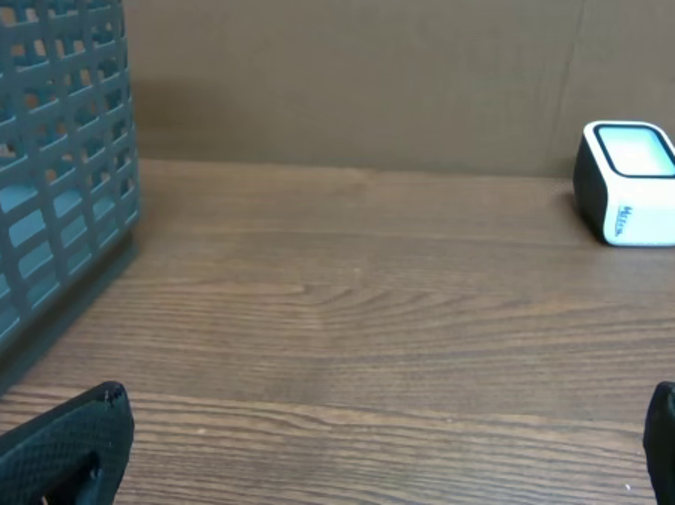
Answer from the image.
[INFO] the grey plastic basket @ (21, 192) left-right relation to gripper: Left.
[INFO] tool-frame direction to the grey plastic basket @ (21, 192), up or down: Down.
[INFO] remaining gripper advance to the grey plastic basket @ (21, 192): 19 centimeters.
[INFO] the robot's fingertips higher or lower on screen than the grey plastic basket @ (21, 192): Lower.
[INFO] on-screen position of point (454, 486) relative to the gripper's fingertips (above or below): Below.
